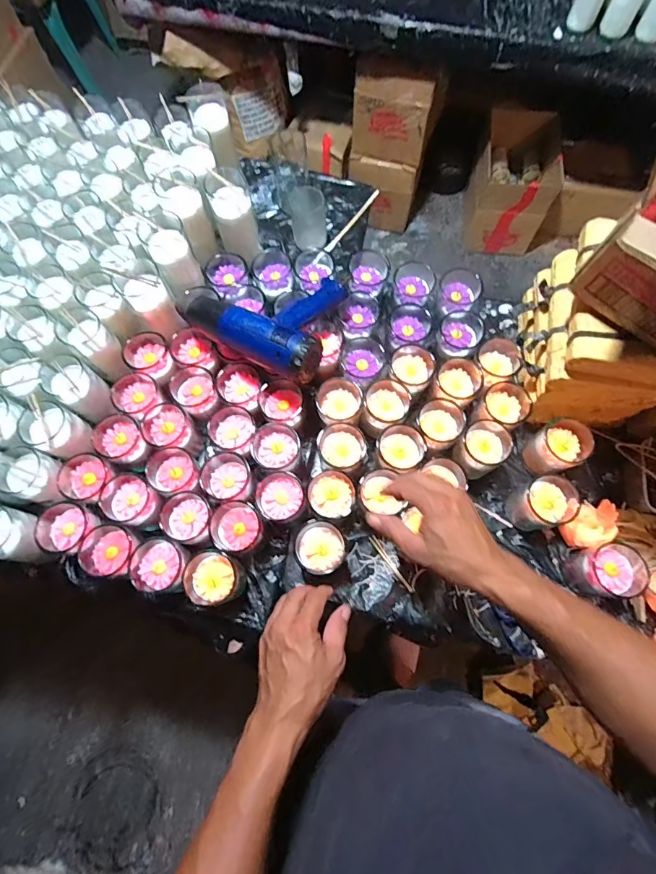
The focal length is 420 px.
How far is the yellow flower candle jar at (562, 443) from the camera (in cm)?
66.0
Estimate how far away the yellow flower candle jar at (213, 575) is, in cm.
60.9
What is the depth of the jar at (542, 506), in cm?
64.3
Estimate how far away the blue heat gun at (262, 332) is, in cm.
63.7
